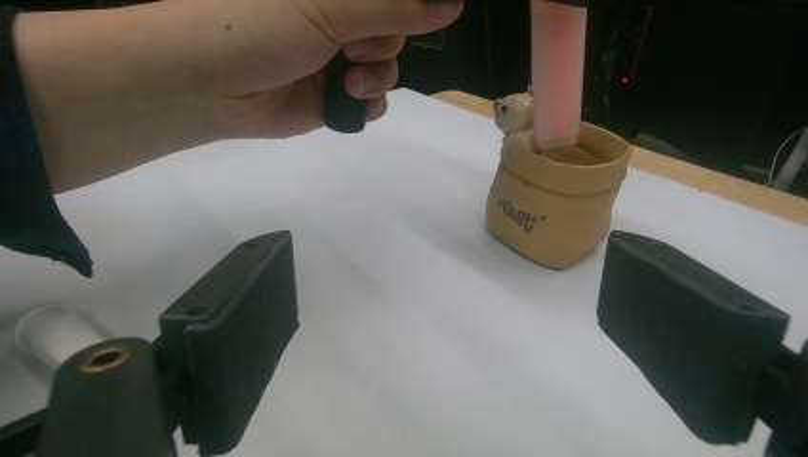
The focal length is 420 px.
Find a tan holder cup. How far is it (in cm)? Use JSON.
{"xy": [551, 195], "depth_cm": 24.8}
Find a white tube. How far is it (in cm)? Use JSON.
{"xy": [54, 334], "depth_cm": 20.6}
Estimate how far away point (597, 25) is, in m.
1.392
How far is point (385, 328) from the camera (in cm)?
23.7
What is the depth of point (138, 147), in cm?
17.8
